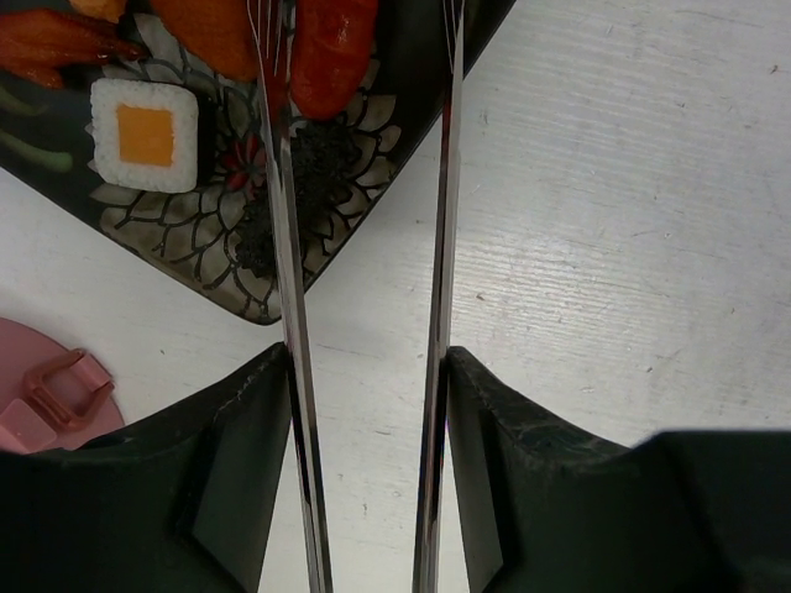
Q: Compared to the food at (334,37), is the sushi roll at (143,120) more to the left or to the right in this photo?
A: left
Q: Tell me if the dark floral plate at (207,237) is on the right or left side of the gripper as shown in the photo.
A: left
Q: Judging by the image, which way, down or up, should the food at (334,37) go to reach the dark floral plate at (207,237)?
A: down
